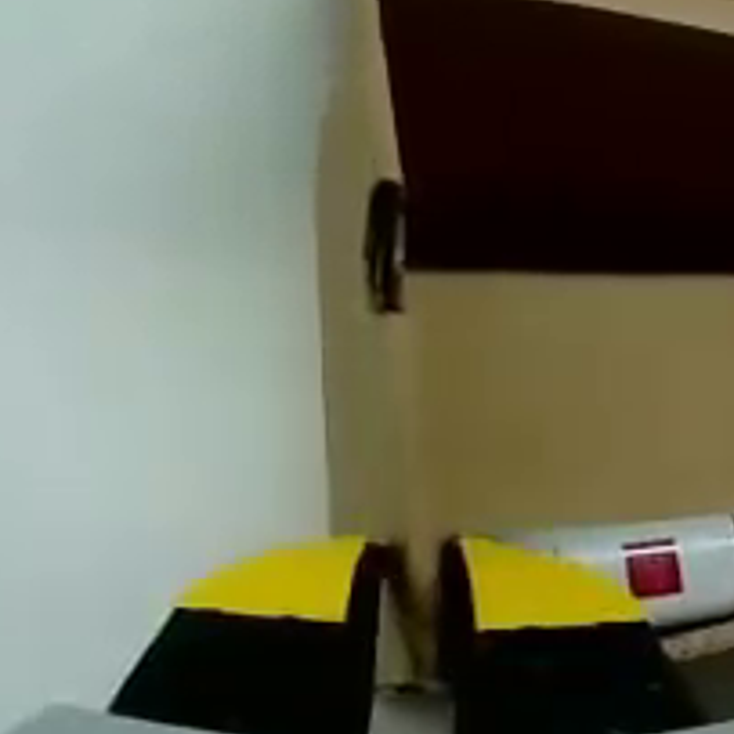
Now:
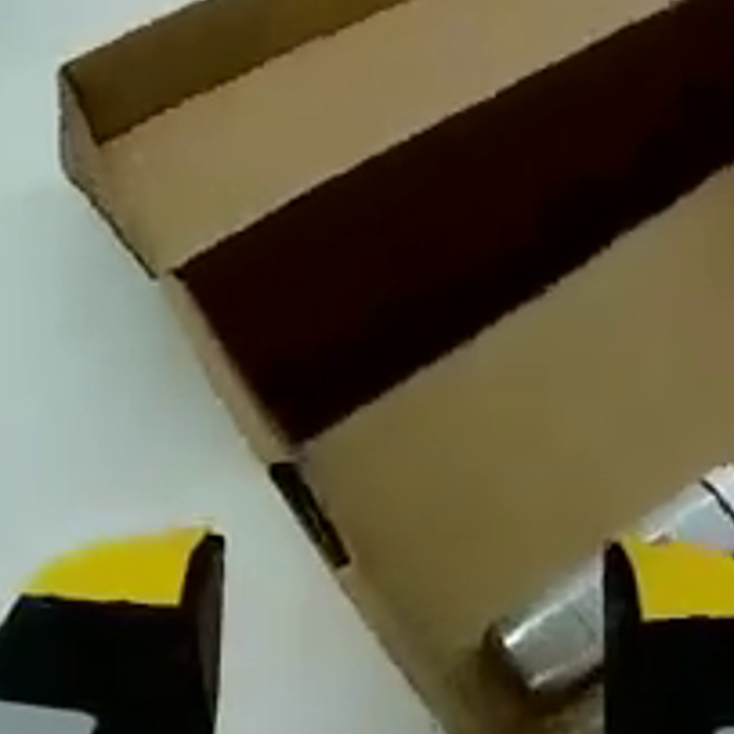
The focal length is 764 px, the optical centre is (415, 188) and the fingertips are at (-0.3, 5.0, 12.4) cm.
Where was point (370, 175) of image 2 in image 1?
[595, 29]
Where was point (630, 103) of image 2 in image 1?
out of view
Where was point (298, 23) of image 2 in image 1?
out of view
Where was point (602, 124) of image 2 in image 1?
out of view
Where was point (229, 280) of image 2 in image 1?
[418, 35]
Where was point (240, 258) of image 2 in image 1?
[440, 18]
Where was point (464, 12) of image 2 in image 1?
[704, 1]
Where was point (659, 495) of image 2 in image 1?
[691, 509]
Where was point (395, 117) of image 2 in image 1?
[632, 9]
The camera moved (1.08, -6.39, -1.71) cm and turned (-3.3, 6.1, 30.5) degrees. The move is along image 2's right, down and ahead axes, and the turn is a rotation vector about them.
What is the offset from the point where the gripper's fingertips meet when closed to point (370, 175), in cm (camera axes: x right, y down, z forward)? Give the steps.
In image 1: (595, 29)
Lens distortion: small
Without the rotation = (595, 29) rotated by (3.3, -6.1, -30.5) degrees = (400, -62)
Shift in y = -62 − 175 = -237 px
Pixels from centre = -62 − 188 = -250 px
Depth = (focal length × move down − pixels from centre × move ahead) / shift = (764 × (-6.39) − (-250) × (-1.71)) / (-237) = (-4881.96 − 427.5) / (-237) = -5309.46 / (-237) = 22.4 cm
Right of the camera = (x − centre x) × depth / focal length = (370 − 415) × 22.4 / 764 = -1.3 cm
Down from the camera = (y − centre y) × depth / focal length = (175 − 188) × 22.4 / 764 = -0.4 cm
Offset = (right, down, depth) − fingertips = (-1.3, -0.4, 22.4) − (-0.3, 5.0, 12.4) = (-1.0, -5.4, 10.0) cm
Would the fingertips close on that exact spot? no
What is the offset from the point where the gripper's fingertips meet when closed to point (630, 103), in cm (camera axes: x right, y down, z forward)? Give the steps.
In image 1: out of view, so can't triangulate
Estimated depth ≈ 27.3 cm
Right of the camera ≈ 7.9 cm
Down from the camera ≈ -3.2 cm
Offset = (right, down, depth) − fingertips = (7.9, -3.2, 27.3) − (-0.3, 5.0, 12.4) = (8.2, -8.2, 14.9) cm
Would the fingertips close on that exact spot? no
